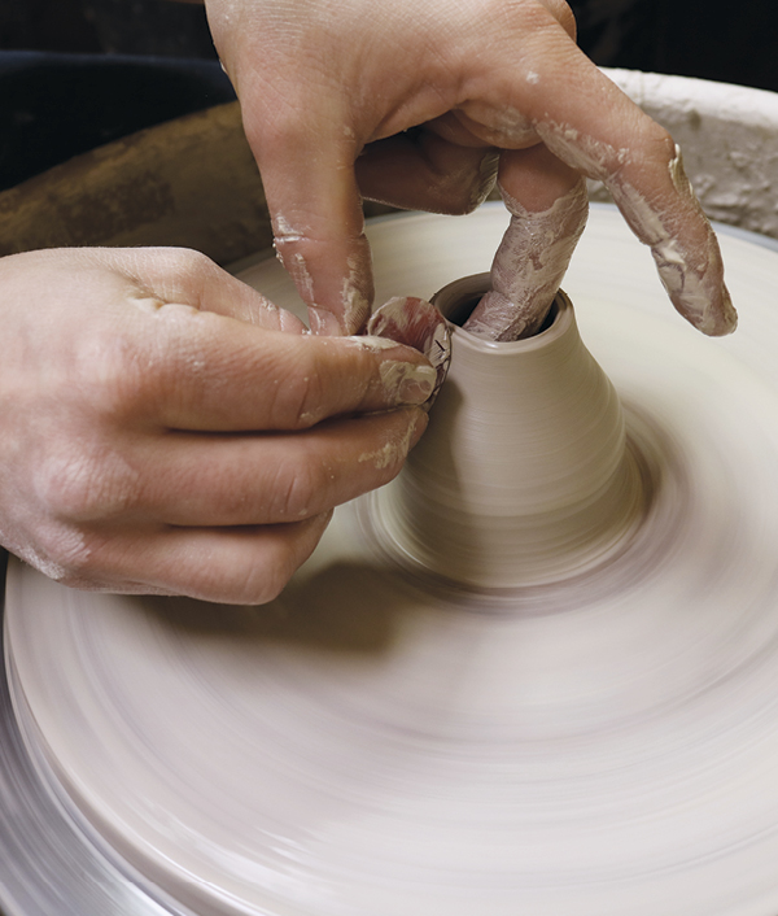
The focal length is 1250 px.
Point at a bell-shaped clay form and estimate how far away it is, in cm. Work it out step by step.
Position in the image: (516, 462)
Edge pixels: (480, 587), (563, 293)
Span in pixels = √((563 − 480)² + (587 − 293)²) = 305 px
Actual span ≈ 8.0 cm
Depth = focal length × actual span / span in pixels = 1250 × 8.0 / 305 = 32.8 cm
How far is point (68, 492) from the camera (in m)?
0.28
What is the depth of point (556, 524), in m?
0.33
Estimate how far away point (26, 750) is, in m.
0.32
